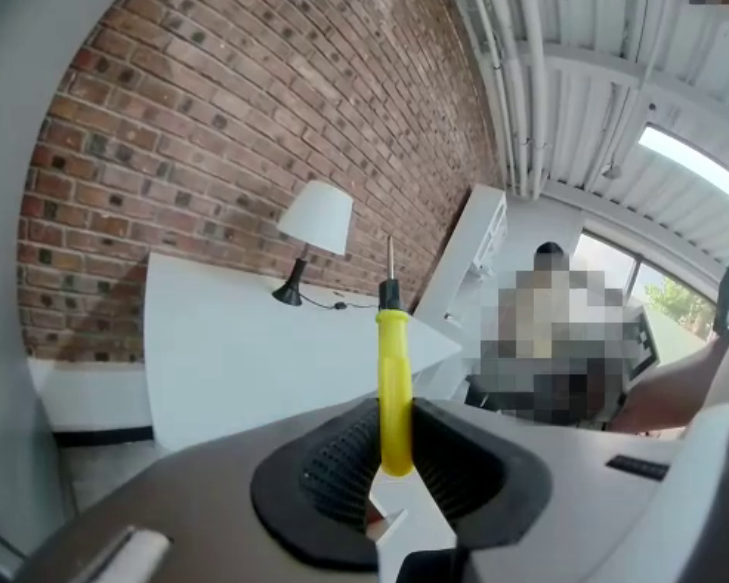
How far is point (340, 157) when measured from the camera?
32.55 inches

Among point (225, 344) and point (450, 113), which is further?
point (450, 113)

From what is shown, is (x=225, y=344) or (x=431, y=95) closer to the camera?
(x=225, y=344)

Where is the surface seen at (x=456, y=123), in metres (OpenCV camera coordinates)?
(0.589, -1.140, 1.213)

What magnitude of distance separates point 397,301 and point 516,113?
2.158 m

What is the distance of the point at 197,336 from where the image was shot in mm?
350

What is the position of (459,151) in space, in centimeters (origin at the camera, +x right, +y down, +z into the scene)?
(66.9, -103.1, 138.3)

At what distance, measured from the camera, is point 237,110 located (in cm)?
50.8

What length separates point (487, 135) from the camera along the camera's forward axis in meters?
1.574

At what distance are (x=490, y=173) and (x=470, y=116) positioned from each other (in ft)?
2.871

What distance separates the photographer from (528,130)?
1450 millimetres

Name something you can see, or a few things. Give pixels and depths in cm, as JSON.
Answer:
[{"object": "screwdriver", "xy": [394, 389], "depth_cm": 10.9}]

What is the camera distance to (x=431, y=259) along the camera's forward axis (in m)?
1.799

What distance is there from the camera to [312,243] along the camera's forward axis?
1.894 feet

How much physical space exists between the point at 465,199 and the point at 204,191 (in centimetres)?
189.9

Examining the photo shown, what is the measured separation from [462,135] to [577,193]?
2.081 meters

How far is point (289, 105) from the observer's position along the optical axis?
59.5 centimetres

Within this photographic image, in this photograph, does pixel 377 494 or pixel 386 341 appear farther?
pixel 377 494
